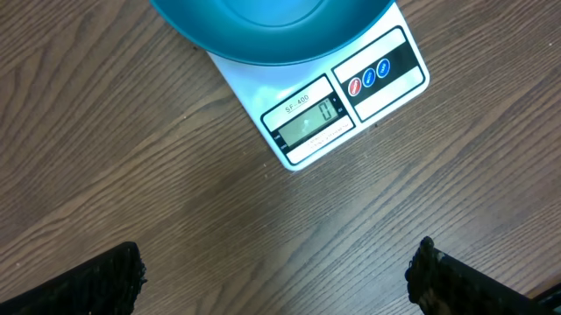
Q1. Estimate how far the blue bowl @ column 258, row 31 sits to the left or right of the gripper tips.
A1. left 0.7 inches

Q2. To center the white scale @ column 314, row 101 on the gripper's axis, what sideways and vertical motion is required?
A2. right 1.1 inches, up 0.3 inches

Q3. How far forward is the white scale @ column 314, row 101, measured from the fingertips along where the gripper points?
A3. 6.9 inches

Q4. what's the forward distance to the blue bowl @ column 258, row 31 from the fingertips along the tool axis
A4. 7.2 inches

